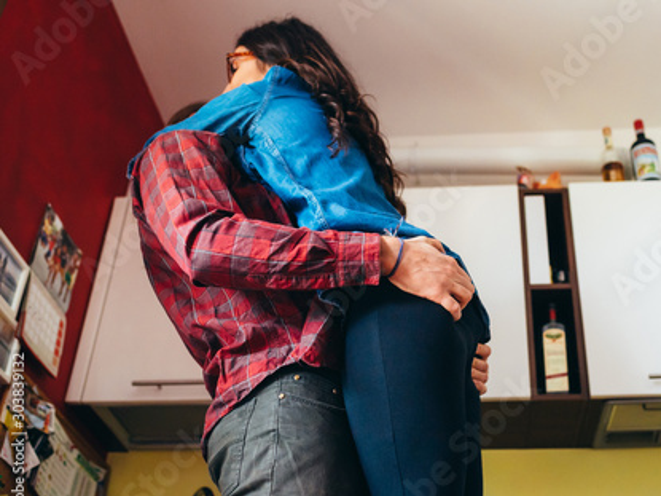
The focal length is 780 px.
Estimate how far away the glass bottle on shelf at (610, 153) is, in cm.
247.1
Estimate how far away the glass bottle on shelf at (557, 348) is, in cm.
202.9
